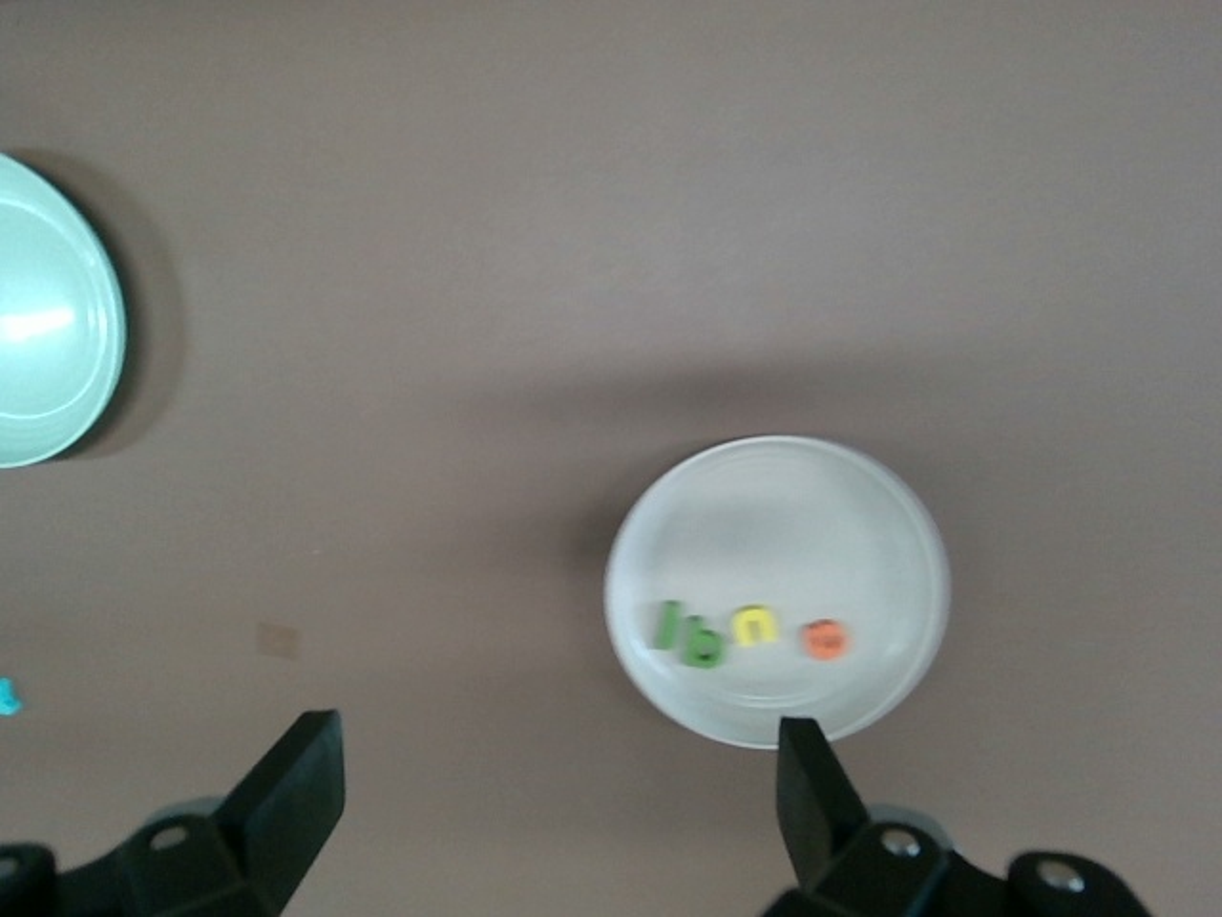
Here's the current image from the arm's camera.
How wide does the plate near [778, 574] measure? 0.202 m
